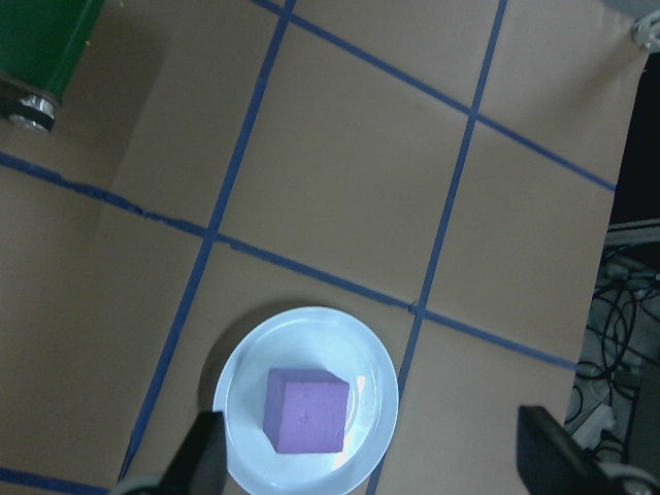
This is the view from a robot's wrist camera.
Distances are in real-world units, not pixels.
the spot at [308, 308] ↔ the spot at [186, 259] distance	0.125 meters
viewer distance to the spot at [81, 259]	0.417 meters
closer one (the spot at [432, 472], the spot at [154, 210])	the spot at [154, 210]
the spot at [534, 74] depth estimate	0.587 meters
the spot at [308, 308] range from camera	0.465 meters
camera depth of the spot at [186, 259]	0.444 meters
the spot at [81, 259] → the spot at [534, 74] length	0.546 meters
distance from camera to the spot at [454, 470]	0.522 meters
